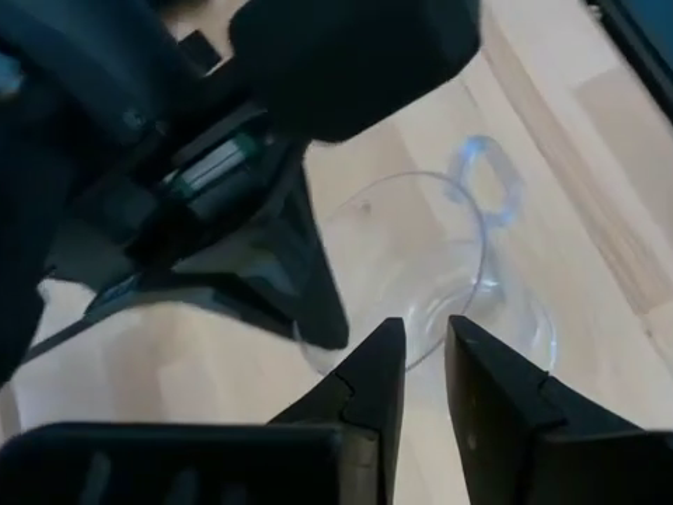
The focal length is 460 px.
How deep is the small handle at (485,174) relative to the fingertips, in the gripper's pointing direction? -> 27.3 centimetres forward.
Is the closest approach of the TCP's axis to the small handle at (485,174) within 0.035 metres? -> No
